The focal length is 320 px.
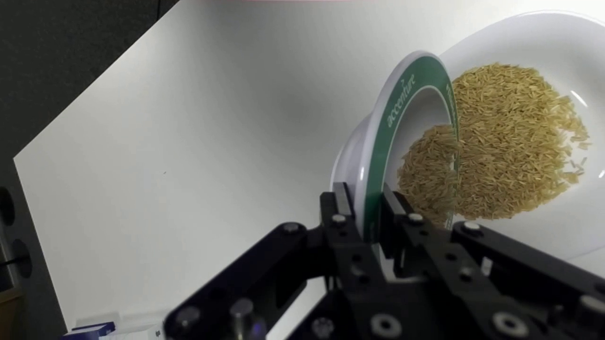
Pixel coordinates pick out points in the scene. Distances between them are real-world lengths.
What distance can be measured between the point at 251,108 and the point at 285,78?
6.9cm

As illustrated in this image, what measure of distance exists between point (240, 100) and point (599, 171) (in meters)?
0.411

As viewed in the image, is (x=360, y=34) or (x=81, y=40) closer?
(x=360, y=34)

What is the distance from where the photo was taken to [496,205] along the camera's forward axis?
0.324 m

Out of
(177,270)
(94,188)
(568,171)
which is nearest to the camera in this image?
(568,171)

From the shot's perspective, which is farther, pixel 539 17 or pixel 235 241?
pixel 235 241

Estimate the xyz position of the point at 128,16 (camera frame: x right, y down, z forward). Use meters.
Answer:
(-0.935, -0.850, 1.794)

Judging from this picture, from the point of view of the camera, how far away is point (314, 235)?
4.98 inches

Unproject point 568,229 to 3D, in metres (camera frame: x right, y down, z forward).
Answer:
(0.244, 0.054, 0.292)

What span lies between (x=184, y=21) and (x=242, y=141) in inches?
8.60

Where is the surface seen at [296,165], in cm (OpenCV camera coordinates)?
(-0.2, -0.5, 44.4)

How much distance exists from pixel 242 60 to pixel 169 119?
18.2cm

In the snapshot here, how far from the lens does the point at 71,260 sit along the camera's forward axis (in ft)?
2.607

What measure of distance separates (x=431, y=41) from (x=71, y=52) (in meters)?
2.465

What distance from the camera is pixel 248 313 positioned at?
0.083 m

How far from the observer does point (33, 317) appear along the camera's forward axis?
115.58 inches

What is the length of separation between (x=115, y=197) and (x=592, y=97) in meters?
0.748

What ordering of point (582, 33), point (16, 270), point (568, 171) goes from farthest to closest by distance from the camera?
point (16, 270), point (568, 171), point (582, 33)

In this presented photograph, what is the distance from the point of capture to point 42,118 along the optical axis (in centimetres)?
239.1

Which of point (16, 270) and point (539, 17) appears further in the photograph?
point (16, 270)

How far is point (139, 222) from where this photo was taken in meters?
0.636

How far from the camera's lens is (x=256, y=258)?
0.346ft

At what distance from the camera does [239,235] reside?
510 millimetres
